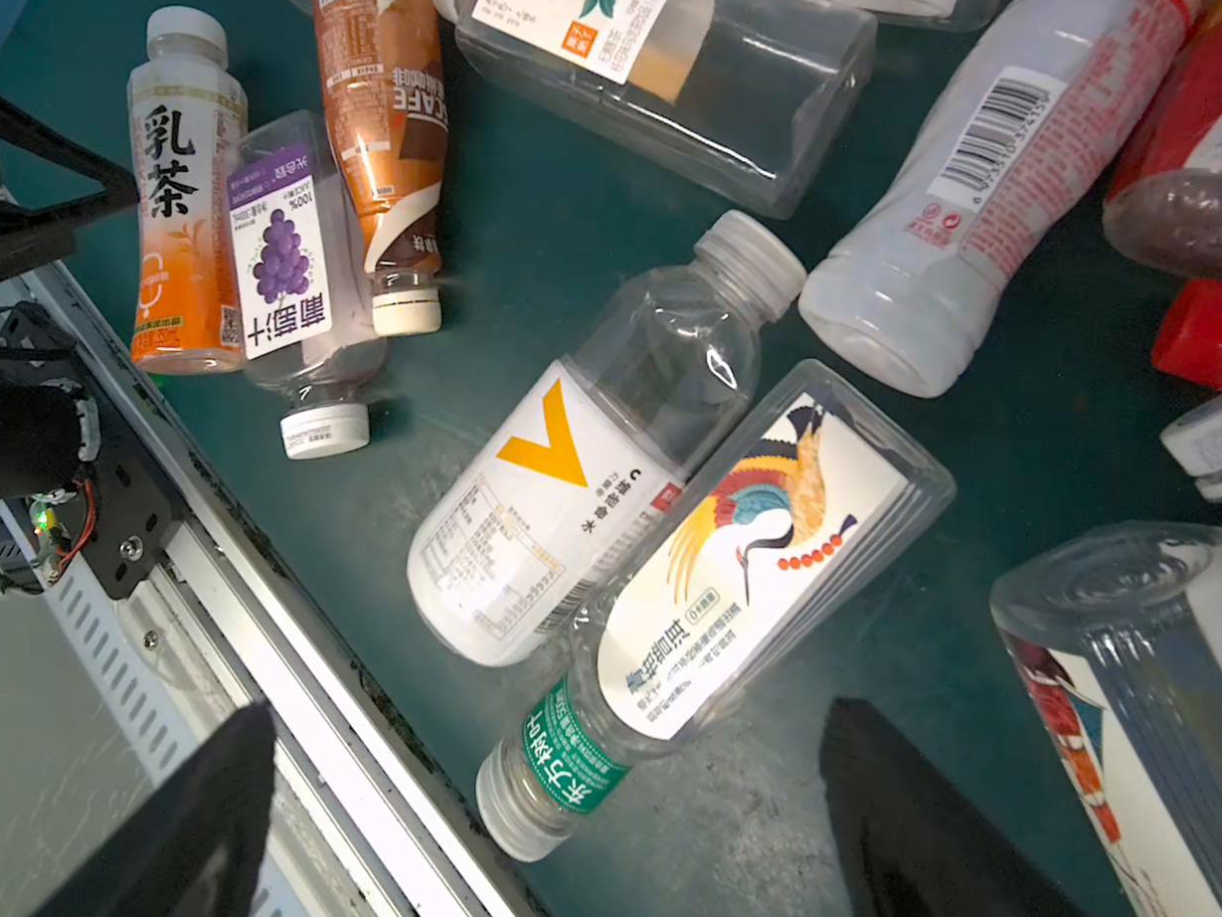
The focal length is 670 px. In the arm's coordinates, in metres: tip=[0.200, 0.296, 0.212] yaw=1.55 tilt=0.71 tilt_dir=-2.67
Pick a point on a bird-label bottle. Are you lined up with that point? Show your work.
Bird-label bottle: pixel (744, 550)
Where the gripper would land if lowered vertically: (684, 581)
Error right in the picture ≈ 0.020 m
Error up in the picture ≈ 0.010 m
Picture right, in the arm's axes = (cos(yaw), sin(yaw)) = (cos(1.55), sin(1.55)) = (0.021, 1.000)
Picture up, in the arm's axes = (-sin(yaw), cos(yaw)) = (-1.000, 0.021)
Move = error right · picture right + error up · picture up = 0.020 · (0.021, 1.000) + 0.010 · (-1.000, 0.021) = (-0.010, 0.020) m
Target = tip + move = (0.200, 0.296) + (-0.010, 0.020) = (0.190, 0.316) m
Distance to move = √((-0.010)² + 0.020²) = 0.022 m
Lined up (within 0.02 m)? 0.022 ≥ 0.02, so no
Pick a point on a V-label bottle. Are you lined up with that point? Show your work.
V-label bottle: pixel (560, 488)
Where the gripper would land if lowered vertically: (684, 581)
Error right in the picture ≈ -0.043 m
Error up in the picture ≈ 0.028 m
Picture right, in the arm's axes = (cos(yaw), sin(yaw)) = (cos(1.55), sin(1.55)) = (0.021, 1.000)
Picture up, in the arm's axes = (-sin(yaw), cos(yaw)) = (-1.000, 0.021)
Move = error right · picture right + error up · picture up = -0.043 · (0.021, 1.000) + 0.028 · (-1.000, 0.021) = (-0.029, -0.042) m
Target = tip + move = (0.200, 0.296) + (-0.029, -0.042) = (0.171, 0.254) m
Distance to move = √((-0.029)² + (-0.042)²) = 0.051 m
Lined up (within 0.02 m)? 0.051 ≥ 0.02, so no
